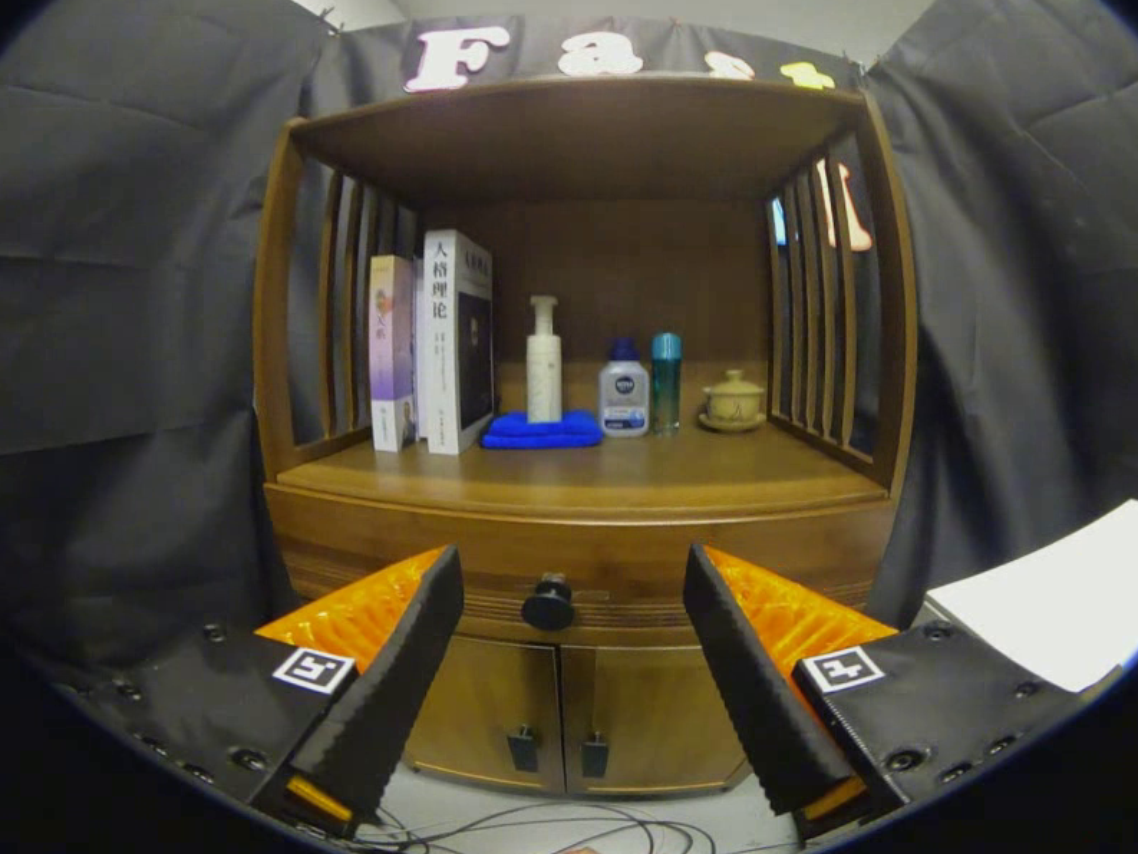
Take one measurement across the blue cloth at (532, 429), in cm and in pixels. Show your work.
Actual size: about 12.7 cm
Edge pixels: (487, 429), (600, 429)
Size in pixels = 600 - 487 = 113 px
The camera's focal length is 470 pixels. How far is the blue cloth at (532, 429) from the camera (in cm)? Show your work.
Depth = focal length * actual size / size in pixels = 470 * 12.7 / 113 = 52.8 cm
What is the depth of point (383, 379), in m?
0.47
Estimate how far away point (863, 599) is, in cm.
30.1
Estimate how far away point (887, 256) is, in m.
0.32
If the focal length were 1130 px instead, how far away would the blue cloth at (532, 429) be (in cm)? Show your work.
Depth = focal length * actual size / size in pixels = 1130 * 12.7 / 113 = 127.0 cm
